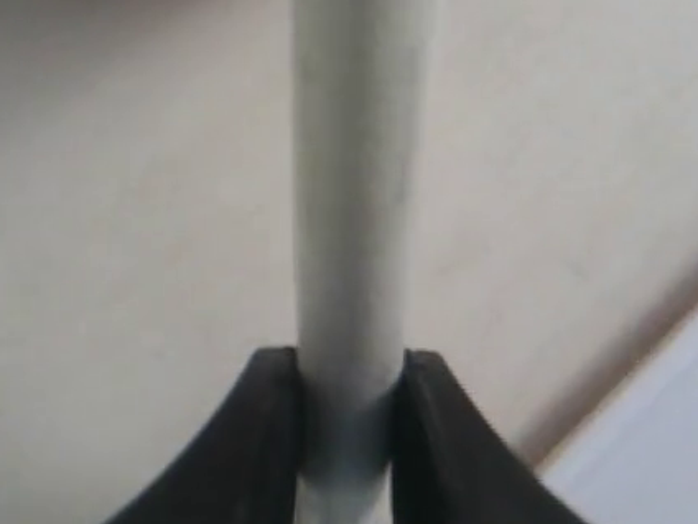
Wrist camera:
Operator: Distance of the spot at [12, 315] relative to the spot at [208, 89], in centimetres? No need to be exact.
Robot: Somewhere around 6 centimetres.
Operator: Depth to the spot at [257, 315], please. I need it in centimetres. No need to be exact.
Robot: Roughly 18 centimetres.
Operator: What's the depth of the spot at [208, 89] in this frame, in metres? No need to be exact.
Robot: I'd say 0.16 metres.
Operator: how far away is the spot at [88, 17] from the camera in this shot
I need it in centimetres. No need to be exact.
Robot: Roughly 16 centimetres.
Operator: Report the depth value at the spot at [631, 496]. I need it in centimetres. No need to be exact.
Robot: Somewhere near 21 centimetres.
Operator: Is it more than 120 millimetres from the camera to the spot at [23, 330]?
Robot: yes
